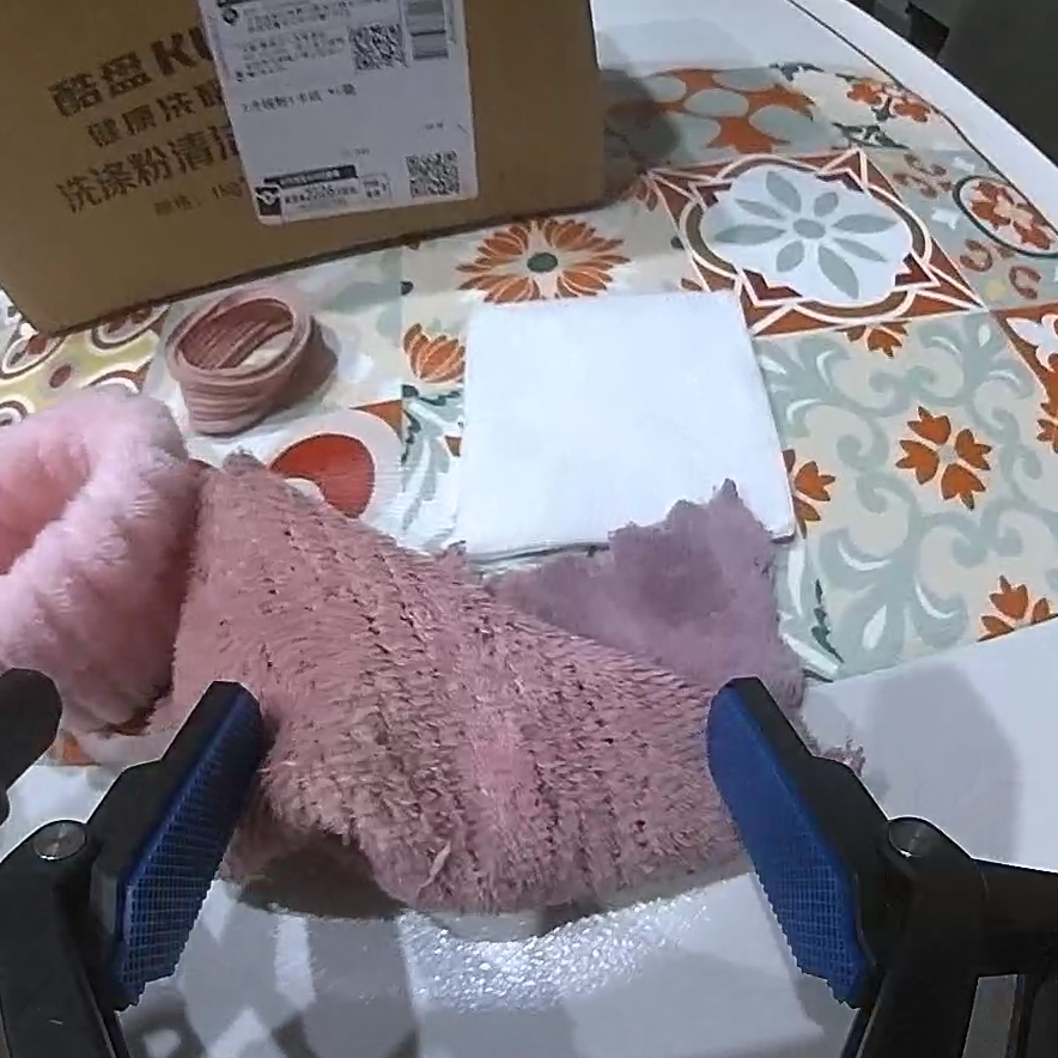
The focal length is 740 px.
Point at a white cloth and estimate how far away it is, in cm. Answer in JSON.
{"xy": [601, 408], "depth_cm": 18.0}
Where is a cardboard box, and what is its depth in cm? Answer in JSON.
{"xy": [55, 90], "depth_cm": 17.4}
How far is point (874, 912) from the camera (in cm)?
6.3
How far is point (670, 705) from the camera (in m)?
0.119
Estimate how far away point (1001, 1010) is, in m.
0.086
